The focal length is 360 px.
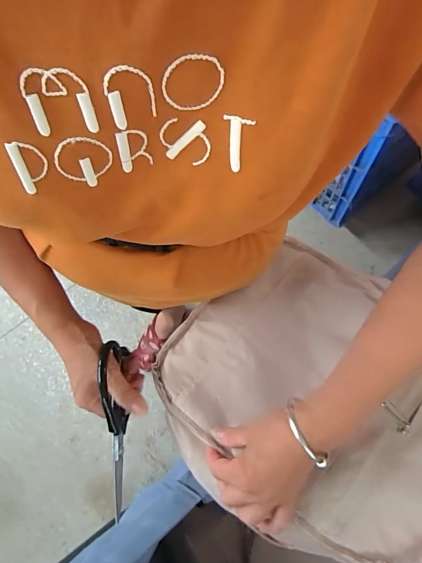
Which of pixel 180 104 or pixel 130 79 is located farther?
pixel 180 104

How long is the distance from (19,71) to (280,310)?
0.375 metres

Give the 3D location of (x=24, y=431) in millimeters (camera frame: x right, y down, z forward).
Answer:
(-603, 485, 1161)

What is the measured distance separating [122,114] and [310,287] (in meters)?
0.351

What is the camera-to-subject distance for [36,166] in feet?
0.678

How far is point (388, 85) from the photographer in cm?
19.8

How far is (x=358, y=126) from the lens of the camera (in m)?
0.230

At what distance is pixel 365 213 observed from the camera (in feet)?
4.443

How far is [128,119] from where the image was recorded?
196 mm

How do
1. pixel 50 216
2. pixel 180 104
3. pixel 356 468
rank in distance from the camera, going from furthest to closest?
pixel 356 468
pixel 50 216
pixel 180 104

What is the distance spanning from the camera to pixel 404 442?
1.242ft

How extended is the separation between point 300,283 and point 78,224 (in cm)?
31.6

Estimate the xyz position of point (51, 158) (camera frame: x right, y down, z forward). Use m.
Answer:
(-0.091, -0.070, 0.205)

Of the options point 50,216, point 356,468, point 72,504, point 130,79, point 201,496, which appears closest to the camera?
point 130,79

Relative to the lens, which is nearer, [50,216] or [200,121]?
[200,121]

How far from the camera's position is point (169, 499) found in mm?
441

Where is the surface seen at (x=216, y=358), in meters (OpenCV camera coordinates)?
(0.006, 0.094, 0.442)

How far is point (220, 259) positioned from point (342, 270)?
193 millimetres

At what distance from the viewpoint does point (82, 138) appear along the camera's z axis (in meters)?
0.199

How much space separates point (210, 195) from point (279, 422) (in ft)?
0.704

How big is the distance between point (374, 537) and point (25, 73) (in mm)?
472

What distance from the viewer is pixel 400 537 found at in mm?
360

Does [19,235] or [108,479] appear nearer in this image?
[19,235]
